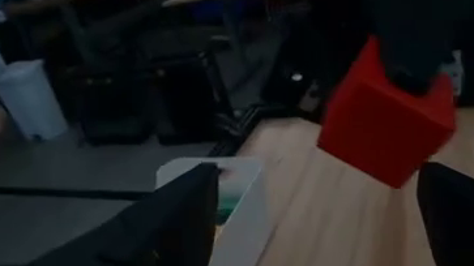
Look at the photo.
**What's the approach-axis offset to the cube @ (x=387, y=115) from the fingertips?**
12 millimetres

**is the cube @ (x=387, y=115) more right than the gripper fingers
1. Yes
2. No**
1

